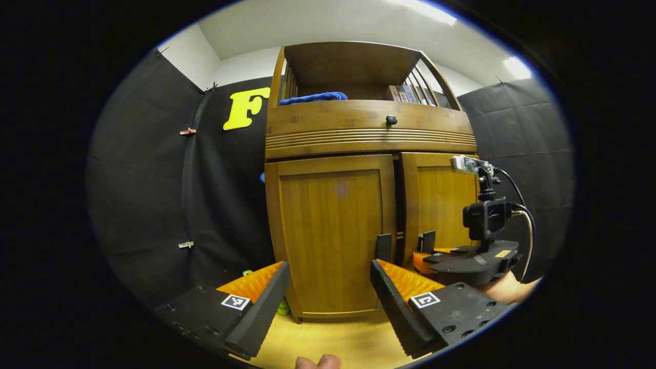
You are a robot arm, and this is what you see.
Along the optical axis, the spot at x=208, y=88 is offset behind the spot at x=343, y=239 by 415mm.
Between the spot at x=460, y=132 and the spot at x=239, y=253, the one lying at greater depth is the spot at x=239, y=253.
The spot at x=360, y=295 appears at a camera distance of 350mm.
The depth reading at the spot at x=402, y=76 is 605mm.
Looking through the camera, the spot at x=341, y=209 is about 351mm away.
